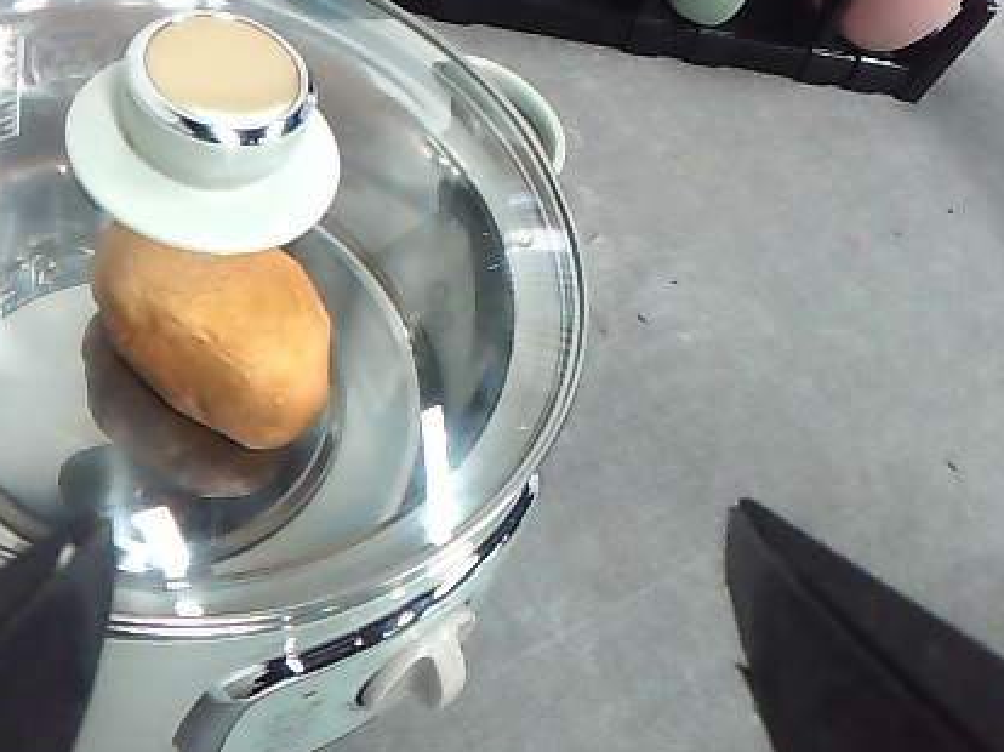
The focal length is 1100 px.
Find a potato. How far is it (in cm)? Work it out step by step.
Position in the image: (224, 333)
Edges: (101, 324), (329, 359)
Size in pixels = sqrt((329 - 101)^2 + (359 - 324)^2) = 231 px
Physical size: about 7.7 cm
Distance = focal length * physical size / size in pixels = 1100 * 7.7 / 231 = 36.7 cm
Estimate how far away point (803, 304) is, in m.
0.581
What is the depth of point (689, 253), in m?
0.580
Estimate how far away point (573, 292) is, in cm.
34.3
